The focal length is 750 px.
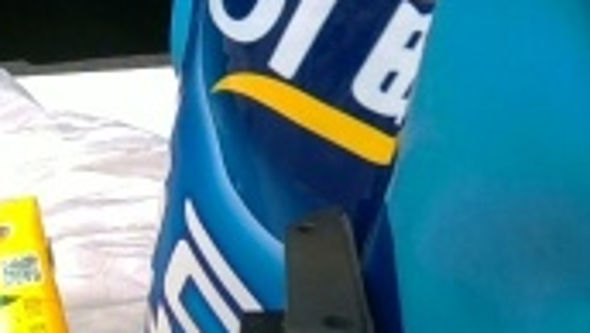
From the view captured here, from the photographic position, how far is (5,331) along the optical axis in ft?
0.549

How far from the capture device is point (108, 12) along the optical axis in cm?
121.0

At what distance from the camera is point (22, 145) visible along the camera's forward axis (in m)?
0.217

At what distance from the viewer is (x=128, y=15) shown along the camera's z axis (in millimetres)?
1220

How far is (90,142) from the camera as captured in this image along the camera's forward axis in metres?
0.219

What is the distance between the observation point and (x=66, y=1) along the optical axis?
3.892 feet

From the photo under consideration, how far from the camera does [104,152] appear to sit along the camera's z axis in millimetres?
221

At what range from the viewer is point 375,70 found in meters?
0.089

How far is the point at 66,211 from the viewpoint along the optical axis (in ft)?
0.776
